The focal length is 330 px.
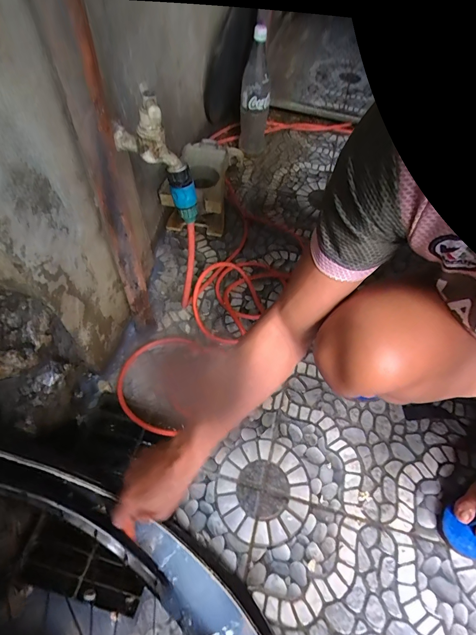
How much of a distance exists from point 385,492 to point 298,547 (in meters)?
0.181

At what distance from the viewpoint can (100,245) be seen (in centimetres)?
55.3

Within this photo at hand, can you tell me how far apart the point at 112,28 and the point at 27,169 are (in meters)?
0.316

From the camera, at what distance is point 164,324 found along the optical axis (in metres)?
0.756

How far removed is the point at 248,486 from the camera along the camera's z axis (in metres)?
0.591

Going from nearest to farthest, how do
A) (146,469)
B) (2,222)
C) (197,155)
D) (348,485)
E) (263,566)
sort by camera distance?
(2,222), (146,469), (263,566), (348,485), (197,155)

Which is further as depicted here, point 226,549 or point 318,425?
point 318,425

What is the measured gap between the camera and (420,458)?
625 mm

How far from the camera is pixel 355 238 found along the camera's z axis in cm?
32.0

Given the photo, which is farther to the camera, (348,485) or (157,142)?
(348,485)

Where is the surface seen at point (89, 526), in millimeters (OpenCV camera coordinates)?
(-212, 299, 478)

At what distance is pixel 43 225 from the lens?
41.8 centimetres

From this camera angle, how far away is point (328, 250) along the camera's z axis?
1.139 ft

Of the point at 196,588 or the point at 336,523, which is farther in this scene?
the point at 336,523

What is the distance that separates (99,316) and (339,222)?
459mm

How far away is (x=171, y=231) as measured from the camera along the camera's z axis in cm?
90.2

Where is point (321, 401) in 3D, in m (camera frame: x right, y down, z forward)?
(0.170, 0.171, 0.677)

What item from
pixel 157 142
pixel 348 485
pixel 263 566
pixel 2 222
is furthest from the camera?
pixel 348 485

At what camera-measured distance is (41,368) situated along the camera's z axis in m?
0.478

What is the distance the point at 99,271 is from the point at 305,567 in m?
0.589

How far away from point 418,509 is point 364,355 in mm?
430

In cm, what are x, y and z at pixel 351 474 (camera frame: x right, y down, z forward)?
(20.6, 28.5, 60.6)

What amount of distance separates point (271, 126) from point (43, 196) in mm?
963
